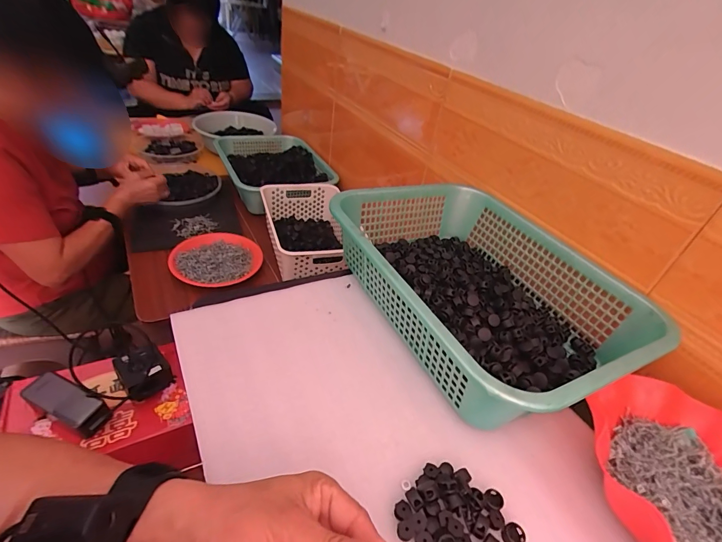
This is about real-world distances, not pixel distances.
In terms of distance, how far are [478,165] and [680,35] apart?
1.213ft

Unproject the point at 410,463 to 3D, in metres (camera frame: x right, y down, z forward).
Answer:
(0.046, 0.179, 0.346)

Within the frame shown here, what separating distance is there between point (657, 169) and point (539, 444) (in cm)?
34.2

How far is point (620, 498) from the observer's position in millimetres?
289

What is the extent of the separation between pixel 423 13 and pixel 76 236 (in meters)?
1.03

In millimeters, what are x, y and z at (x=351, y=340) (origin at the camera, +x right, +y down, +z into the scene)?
(-12, 85, 462)

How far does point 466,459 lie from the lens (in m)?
0.35

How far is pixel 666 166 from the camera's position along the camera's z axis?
0.43 metres

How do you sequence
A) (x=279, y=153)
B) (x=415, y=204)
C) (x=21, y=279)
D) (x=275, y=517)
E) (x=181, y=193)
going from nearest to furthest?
(x=275, y=517), (x=415, y=204), (x=21, y=279), (x=181, y=193), (x=279, y=153)

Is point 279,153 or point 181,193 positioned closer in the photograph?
point 181,193

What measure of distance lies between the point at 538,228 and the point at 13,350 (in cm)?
121.9

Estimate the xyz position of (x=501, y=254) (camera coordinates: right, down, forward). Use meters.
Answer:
(0.233, -0.027, 0.619)

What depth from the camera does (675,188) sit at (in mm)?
423

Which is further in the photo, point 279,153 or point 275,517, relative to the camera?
point 279,153

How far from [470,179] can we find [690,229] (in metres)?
0.36

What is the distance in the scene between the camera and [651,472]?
1.114ft

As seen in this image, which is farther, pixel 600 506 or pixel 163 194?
pixel 163 194

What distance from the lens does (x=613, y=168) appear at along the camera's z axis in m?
0.47

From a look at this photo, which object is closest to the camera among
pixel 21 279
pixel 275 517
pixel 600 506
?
pixel 275 517

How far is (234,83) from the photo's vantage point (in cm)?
203.6

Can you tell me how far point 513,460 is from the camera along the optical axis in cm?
35.7

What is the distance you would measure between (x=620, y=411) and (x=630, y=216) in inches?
9.33

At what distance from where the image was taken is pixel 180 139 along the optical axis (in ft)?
4.83
